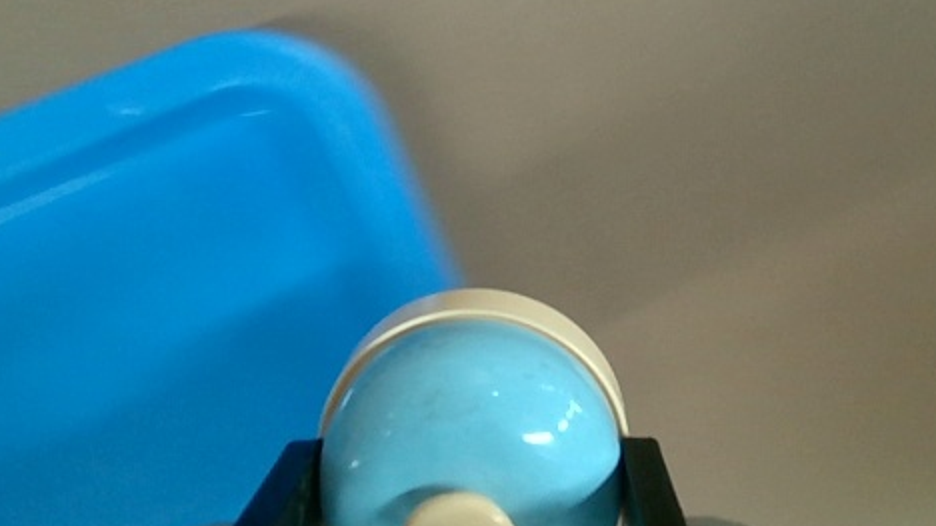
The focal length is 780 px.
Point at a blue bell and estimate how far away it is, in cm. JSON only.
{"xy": [471, 459], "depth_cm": 12.7}
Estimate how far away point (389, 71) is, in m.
0.237
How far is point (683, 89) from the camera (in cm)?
26.9
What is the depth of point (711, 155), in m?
0.278
